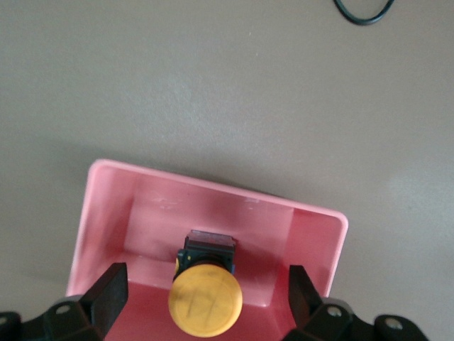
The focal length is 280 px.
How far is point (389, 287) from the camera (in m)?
0.237
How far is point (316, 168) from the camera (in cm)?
22.4
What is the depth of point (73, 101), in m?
0.207
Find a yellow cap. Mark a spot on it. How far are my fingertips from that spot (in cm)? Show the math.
Where the fingertips would meet: pixel (210, 271), depth ≈ 16.4 cm
Yellow cap: pixel (206, 298), depth ≈ 14.1 cm
Ahead = object depth - fingertip depth = 14.1 - 16.4 = -2.3 cm
Right of the fingertips ≈ -0.1 cm
Down from the fingertips ≈ 0.5 cm
Distance = √(ahead² + right² + down²) = √((-2.3)² + (-0.1)² + 0.5²) = 2.4 cm
